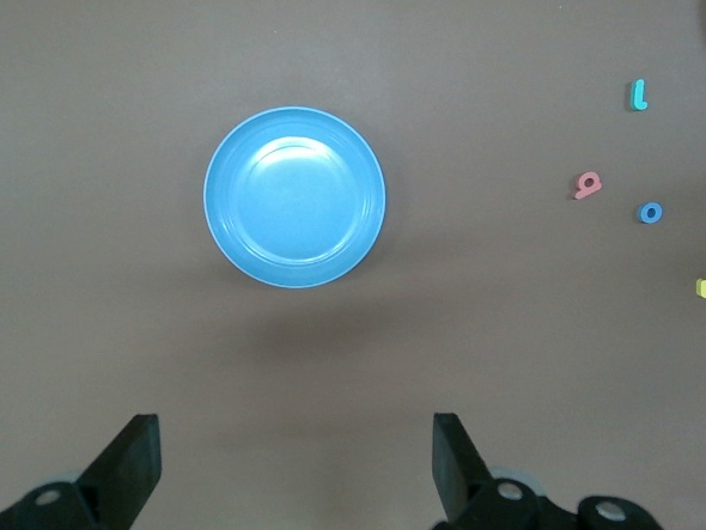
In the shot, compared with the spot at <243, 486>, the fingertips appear higher.
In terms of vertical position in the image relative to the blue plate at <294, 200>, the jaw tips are further down.
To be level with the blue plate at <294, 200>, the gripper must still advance 36.3 cm.
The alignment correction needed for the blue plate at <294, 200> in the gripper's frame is 2.6 cm to the left and 8.4 cm up.
